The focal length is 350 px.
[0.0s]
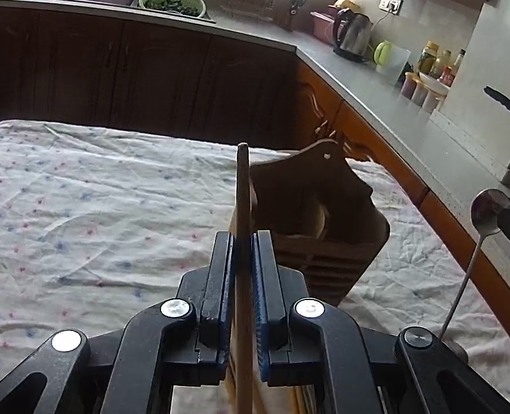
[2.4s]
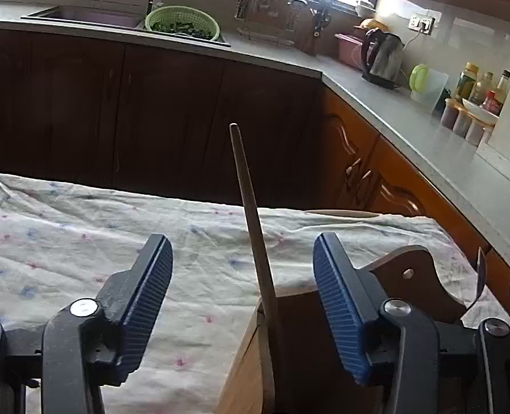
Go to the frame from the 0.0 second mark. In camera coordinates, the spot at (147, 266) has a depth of 0.384m.
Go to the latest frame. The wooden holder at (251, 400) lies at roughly 0.154m from the camera.
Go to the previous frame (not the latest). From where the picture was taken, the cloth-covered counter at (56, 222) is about 0.380m away.
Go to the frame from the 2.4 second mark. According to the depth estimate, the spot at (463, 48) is 1.161m from the camera.
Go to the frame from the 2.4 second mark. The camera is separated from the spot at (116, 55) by 1.049m.
